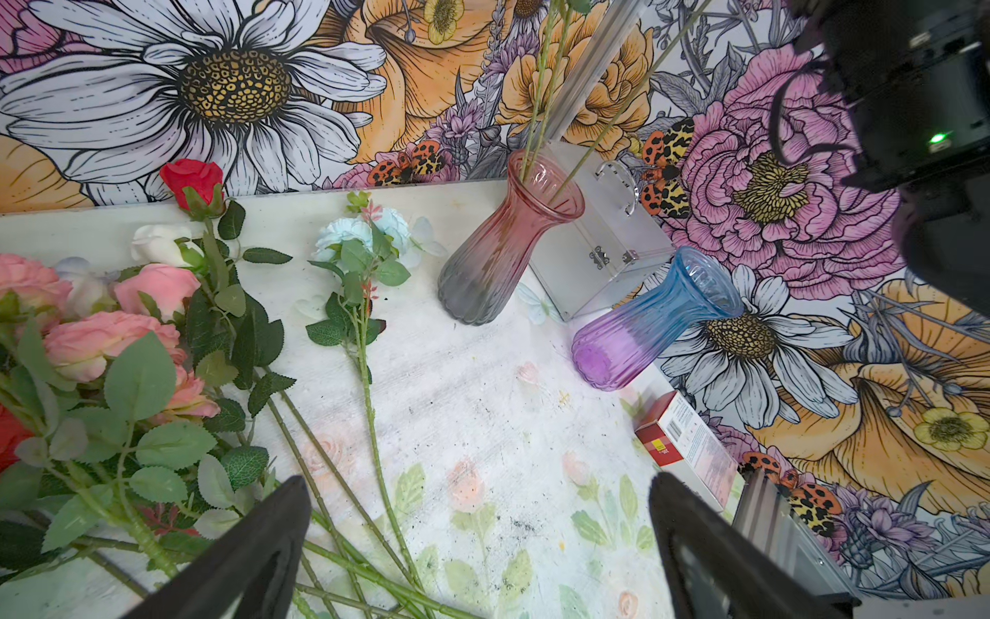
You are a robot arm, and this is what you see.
Operator: If someone behind the camera can't find the red-tinted vase, should I say check to the right or left of the pink rose at (170, 284)?
Robot: right
Operator: A robot computes the horizontal offset from the pink rose at (170, 284) to the red-tinted vase in image pixels, with x increasing rightward. Is that offset negative or positive?
Robot: positive
